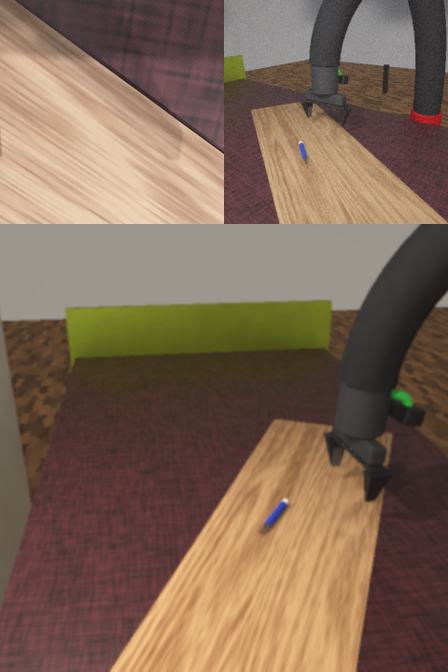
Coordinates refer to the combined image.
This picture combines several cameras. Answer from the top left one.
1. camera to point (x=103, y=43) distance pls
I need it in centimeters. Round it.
11 centimeters
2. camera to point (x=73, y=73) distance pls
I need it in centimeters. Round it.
11 centimeters
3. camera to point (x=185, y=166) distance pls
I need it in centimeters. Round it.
12 centimeters
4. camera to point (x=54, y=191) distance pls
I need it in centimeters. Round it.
13 centimeters
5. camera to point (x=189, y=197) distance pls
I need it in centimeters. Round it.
12 centimeters
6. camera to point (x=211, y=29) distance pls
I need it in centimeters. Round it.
11 centimeters
